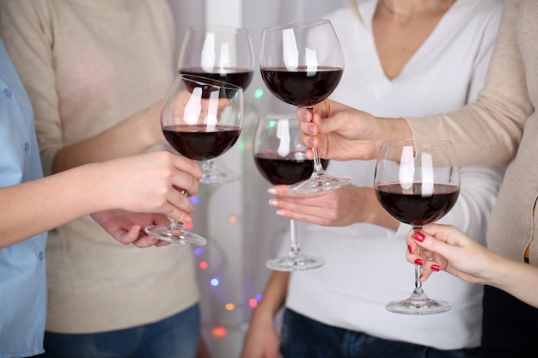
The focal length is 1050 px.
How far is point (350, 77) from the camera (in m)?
1.698
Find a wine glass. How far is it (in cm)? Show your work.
Pixel: (417, 197)
Opposite edges: (417, 144), (418, 312)
Size in the image = √((418 - 417)² + (312 - 144)²) = 168 px
True size ≈ 20.0 cm
Depth = focal length × true size / size in the image = 1050 × 20.0 / 168 = 125.0 cm
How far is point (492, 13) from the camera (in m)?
1.612
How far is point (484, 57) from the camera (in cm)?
160.0
